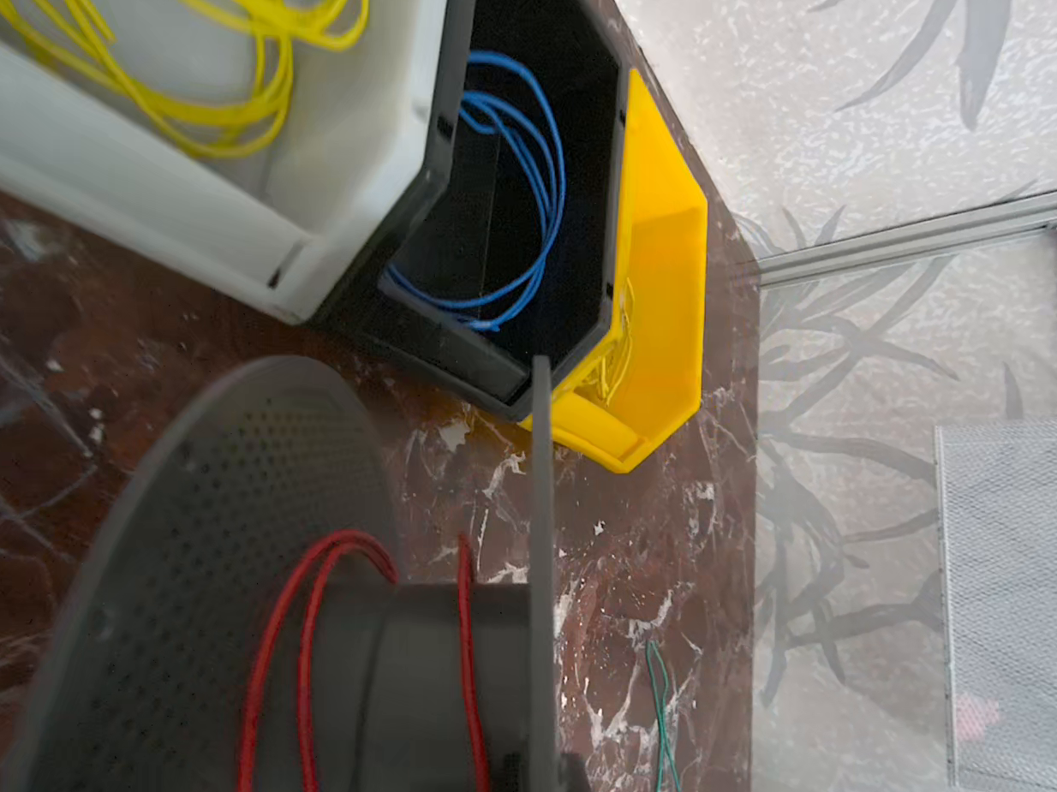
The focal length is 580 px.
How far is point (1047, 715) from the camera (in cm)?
58.9
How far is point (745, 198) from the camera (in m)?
0.74
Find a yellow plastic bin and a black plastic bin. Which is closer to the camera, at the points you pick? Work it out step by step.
Yellow plastic bin: at (629, 396), depth ≈ 39.0 cm
Black plastic bin: at (457, 232), depth ≈ 30.1 cm
Depths: 30.1 < 39.0
Closer to the camera: black plastic bin
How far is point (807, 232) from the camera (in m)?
0.80
